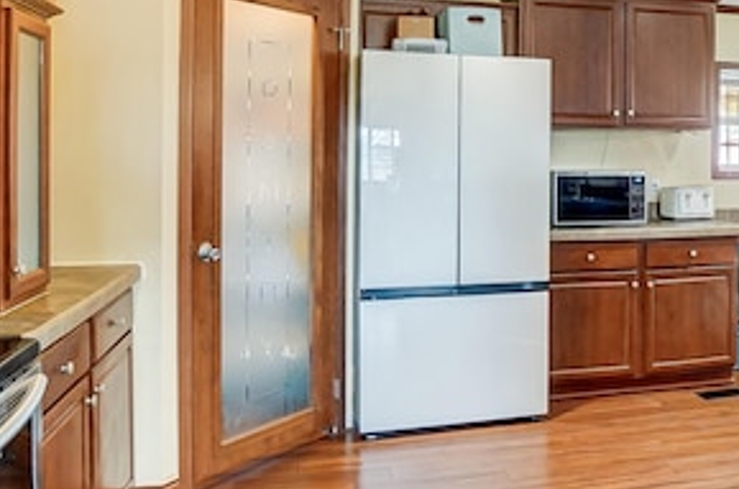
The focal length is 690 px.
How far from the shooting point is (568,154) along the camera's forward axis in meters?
4.30

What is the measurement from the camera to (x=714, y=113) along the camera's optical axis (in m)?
4.33

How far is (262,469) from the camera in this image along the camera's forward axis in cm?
315

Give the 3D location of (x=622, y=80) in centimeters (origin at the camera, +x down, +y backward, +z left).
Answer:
(-101, -396, -155)

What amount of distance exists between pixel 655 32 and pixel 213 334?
306 centimetres

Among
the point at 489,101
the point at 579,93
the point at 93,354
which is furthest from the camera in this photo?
the point at 579,93

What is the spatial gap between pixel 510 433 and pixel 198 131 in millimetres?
1957

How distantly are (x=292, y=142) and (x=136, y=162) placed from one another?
2.23 feet

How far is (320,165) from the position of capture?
323cm

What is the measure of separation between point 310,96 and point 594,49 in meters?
1.86

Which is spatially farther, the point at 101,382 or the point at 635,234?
the point at 635,234

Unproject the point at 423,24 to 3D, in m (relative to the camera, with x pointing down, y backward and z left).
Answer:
(-1.22, -3.79, -0.32)

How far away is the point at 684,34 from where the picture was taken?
157 inches

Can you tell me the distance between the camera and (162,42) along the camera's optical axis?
263 cm

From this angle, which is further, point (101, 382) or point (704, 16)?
point (704, 16)

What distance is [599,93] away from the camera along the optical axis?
397cm

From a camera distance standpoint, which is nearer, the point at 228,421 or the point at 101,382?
the point at 101,382

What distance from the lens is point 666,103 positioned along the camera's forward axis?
3992 millimetres

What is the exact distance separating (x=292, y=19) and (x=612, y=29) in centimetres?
203

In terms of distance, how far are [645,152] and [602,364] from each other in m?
1.53

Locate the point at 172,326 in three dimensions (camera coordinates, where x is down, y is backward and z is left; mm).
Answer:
(282, -2760, 666)

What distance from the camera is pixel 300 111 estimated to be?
3.14 metres

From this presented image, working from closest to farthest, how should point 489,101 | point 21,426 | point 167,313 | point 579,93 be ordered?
point 21,426, point 167,313, point 489,101, point 579,93
